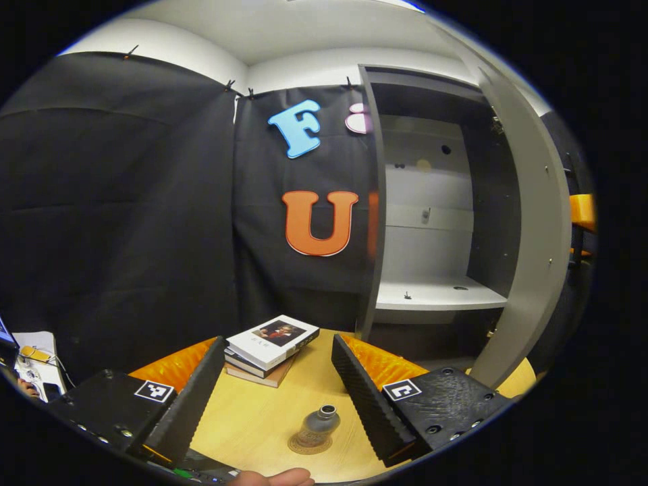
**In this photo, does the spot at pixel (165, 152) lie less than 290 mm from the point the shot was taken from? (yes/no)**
no

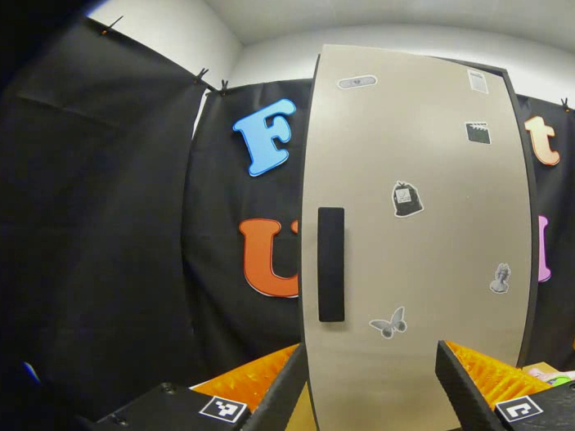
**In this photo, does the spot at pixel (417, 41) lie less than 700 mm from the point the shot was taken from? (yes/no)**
no

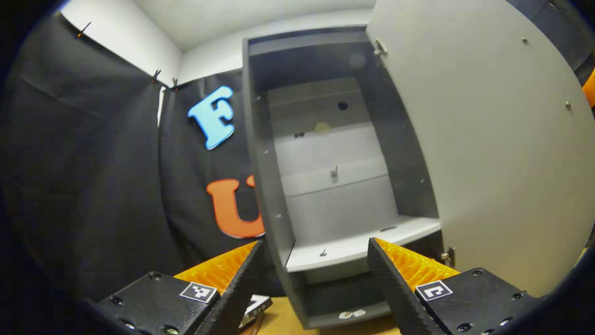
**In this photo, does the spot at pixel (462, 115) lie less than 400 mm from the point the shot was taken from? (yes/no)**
yes

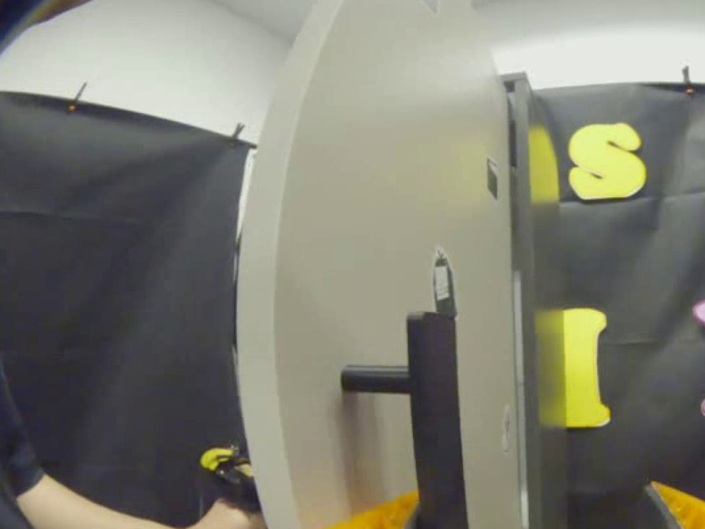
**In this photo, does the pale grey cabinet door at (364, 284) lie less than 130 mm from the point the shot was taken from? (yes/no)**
no

